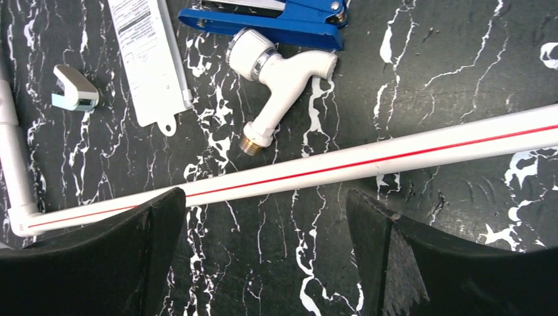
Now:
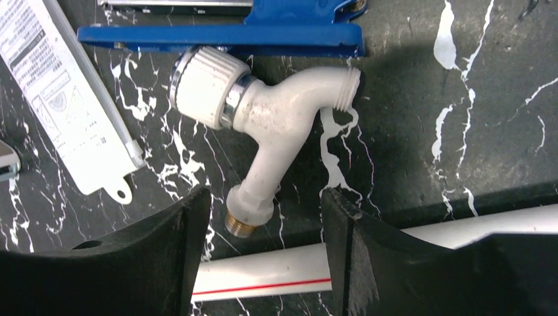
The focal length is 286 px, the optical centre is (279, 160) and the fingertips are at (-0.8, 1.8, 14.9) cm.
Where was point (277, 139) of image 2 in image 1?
[283, 89]
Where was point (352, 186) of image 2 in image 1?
[324, 131]
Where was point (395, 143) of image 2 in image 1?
[353, 104]
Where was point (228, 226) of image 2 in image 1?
[241, 146]
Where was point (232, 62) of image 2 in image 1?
[266, 40]
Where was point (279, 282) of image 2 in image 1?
[270, 178]
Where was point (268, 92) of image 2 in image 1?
[283, 60]
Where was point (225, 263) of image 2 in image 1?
[232, 176]
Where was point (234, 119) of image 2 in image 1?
[260, 74]
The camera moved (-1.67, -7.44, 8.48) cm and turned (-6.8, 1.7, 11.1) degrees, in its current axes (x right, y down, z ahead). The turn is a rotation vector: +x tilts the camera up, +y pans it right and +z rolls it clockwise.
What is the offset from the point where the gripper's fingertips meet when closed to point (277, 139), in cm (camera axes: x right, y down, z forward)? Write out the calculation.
In image 1: (283, 89)
Lens distortion: small
Corrected for the turn = (283, 89) rotated by (6.8, -1.7, -11.1) degrees = (257, 53)
Disparity in y = 53 - 139 = -86 px
Pixels from centre = 53 - 160 = -107 px
Depth = (focal length * move down - pixels from centre * move ahead) / disparity = (286 * (-7.44) - (-107) * 8.48) / (-86) = (-2127.84 - (-907.36)) / (-86) = -1220.48 / (-86) = 14.2 cm
Right of the camera = (x - centre x) * depth / focal length = (277 - 279) * 14.2 / 286 = -0.1 cm
Down from the camera = (y - centre y) * depth / focal length = (139 - 160) * 14.2 / 286 = -1.0 cm
From the fingertips = (right, down, depth) - fingertips = (-0.1, -1.0, 14.2) - (-0.8, 1.8, 14.9) = (0.7, -2.8, -0.7) cm
Would the fingertips close on that exact spot? no
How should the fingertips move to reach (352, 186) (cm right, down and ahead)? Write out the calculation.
In image 1: (324, 131)
Lens distortion: small
Corrected for the turn = (324, 131) rotated by (6.8, -1.7, -11.1) degrees = (306, 89)
Disparity in y = 89 - 186 = -97 px
Pixels from centre = 89 - 160 = -71 px
Depth = (focal length * move down - pixels from centre * move ahead) / disparity = (286 * (-7.44) - (-71) * 8.48) / (-97) = (-2127.84 - (-602.08)) / (-97) = -1525.76 / (-97) = 15.7 cm
Right of the camera = (x - centre x) * depth / focal length = (352 - 279) * 15.7 / 286 = 4.0 cm
Down from the camera = (y - centre y) * depth / focal length = (186 - 160) * 15.7 / 286 = 1.4 cm
From the fingertips = (right, down, depth) - fingertips = (4.0, 1.4, 15.7) - (-0.8, 1.8, 14.9) = (4.8, -0.4, 0.8) cm
Would the fingertips close on that exact spot? maybe
